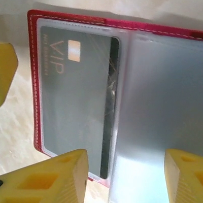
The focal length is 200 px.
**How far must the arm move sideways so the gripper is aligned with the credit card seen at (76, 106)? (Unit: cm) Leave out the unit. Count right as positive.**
-2.9

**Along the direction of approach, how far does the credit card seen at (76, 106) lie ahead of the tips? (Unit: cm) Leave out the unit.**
3.4

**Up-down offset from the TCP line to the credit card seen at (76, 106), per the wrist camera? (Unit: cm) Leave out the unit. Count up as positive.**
+0.7

